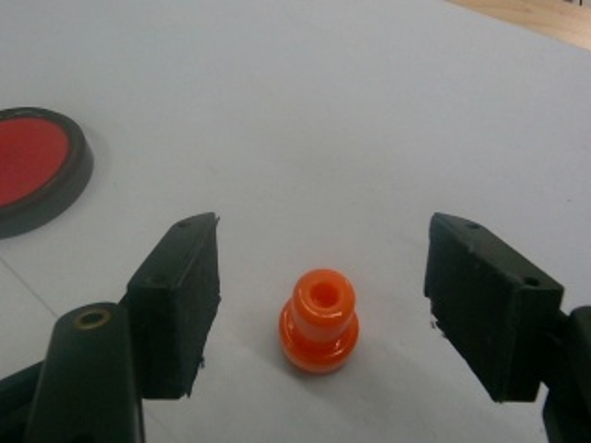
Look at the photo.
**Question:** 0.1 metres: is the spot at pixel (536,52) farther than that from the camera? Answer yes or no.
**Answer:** yes

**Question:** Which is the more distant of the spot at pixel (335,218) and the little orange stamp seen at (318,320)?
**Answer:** the spot at pixel (335,218)

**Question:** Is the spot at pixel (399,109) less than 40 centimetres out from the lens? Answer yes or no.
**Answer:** yes

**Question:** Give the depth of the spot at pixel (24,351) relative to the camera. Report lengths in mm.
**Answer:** 137 millimetres

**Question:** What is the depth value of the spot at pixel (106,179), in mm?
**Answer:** 182 millimetres

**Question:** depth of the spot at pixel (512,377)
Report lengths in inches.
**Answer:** 2.8 inches

